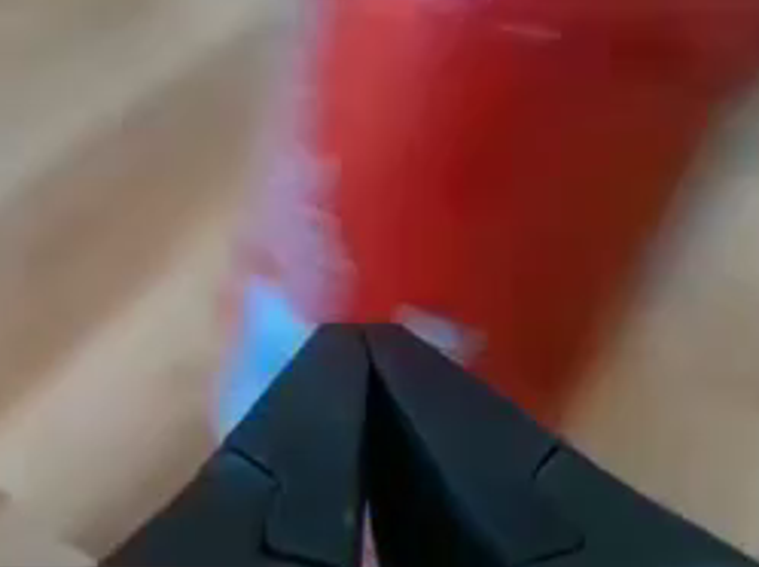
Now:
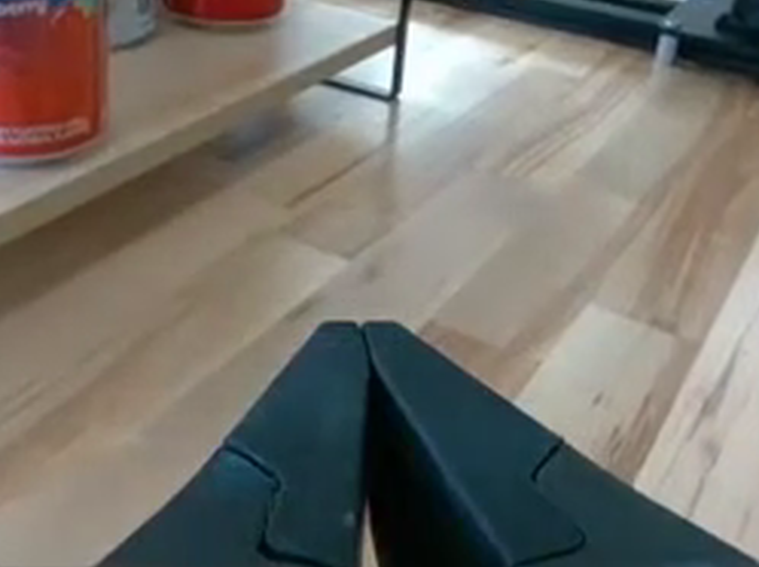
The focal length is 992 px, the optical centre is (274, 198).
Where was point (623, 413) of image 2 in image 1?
hidden
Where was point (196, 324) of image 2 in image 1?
out of view
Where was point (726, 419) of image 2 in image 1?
hidden
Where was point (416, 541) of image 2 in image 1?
on the gripper
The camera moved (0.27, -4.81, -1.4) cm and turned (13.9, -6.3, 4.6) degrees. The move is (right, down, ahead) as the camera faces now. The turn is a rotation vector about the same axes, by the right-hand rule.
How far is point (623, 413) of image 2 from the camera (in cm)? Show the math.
Same point in image 1: hidden, so can't triangulate
Depth by eye ≈ 32.4 cm
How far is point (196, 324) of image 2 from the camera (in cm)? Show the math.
Same point in image 1: out of view, so can't triangulate
Depth by eye ≈ 35.4 cm
